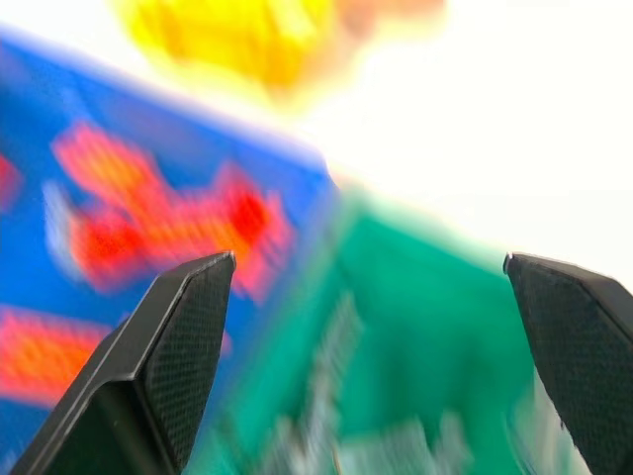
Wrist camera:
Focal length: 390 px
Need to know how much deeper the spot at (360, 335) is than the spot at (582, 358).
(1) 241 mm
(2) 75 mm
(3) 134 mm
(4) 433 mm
(3) 134 mm
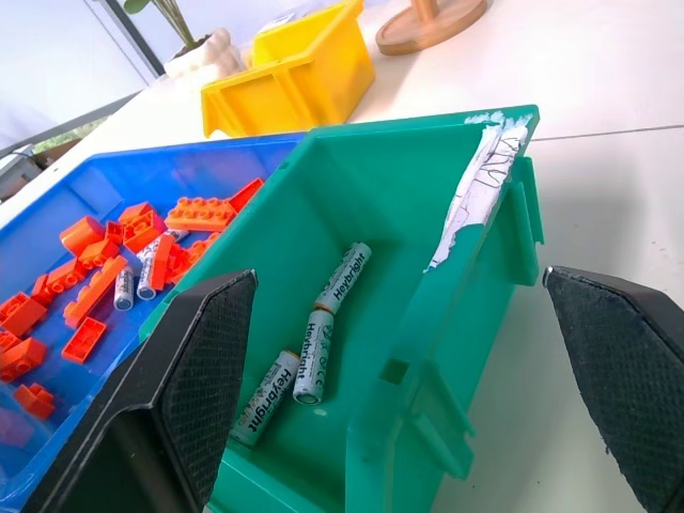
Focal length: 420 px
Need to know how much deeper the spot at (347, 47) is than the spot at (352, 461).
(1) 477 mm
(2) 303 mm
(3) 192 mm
(2) 303 mm
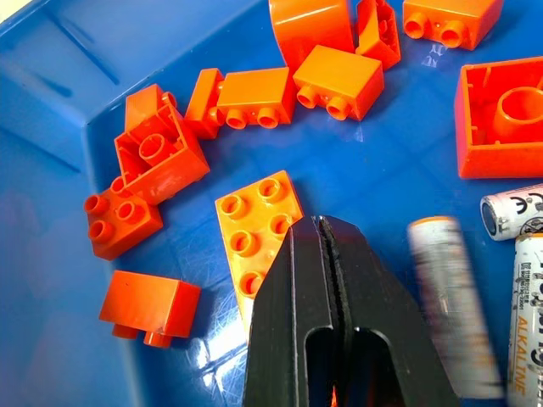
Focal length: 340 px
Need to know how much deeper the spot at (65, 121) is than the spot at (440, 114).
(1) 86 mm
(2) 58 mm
(2) 58 mm
